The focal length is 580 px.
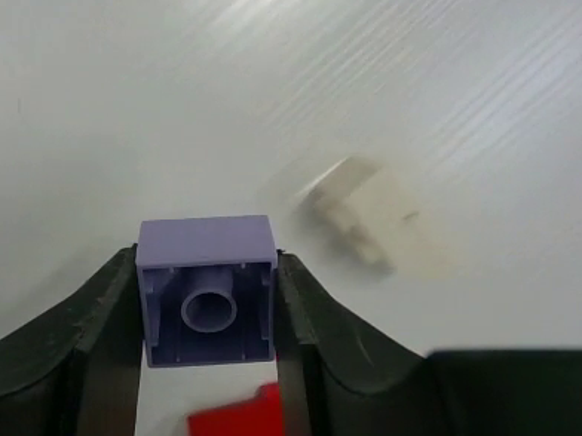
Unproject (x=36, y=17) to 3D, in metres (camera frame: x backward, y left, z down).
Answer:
(-0.191, 0.088, -0.070)

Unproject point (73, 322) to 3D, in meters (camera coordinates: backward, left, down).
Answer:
(-0.096, 0.037, 0.018)

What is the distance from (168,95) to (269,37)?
0.043 m

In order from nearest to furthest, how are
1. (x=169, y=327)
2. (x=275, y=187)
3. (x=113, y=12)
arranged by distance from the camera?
(x=169, y=327) < (x=113, y=12) < (x=275, y=187)

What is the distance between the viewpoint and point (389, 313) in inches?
9.73

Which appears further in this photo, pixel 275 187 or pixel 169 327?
pixel 275 187

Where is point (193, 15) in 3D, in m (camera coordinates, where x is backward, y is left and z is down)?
(-0.203, 0.035, -0.073)

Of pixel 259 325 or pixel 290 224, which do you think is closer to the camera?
pixel 259 325

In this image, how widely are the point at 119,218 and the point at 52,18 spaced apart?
0.246 feet

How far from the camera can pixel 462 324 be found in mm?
256

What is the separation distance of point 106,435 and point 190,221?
5.8 centimetres

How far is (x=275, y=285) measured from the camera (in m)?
0.133

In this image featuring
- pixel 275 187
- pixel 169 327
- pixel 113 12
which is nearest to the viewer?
pixel 169 327

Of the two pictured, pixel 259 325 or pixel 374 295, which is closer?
pixel 259 325

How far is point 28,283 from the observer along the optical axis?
211mm

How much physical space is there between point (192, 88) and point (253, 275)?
0.329ft

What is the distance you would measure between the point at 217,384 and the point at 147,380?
0.028 metres

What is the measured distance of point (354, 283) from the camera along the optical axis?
0.789 feet

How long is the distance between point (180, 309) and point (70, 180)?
0.097m

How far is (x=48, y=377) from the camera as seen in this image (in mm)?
71

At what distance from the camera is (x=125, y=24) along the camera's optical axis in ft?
0.652

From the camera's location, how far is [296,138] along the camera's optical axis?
222 mm

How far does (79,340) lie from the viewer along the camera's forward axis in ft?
0.289
